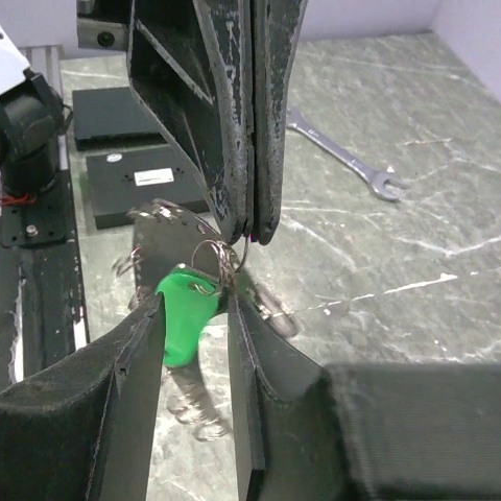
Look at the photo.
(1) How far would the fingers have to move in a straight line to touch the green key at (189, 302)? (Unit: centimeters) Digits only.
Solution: 1.0
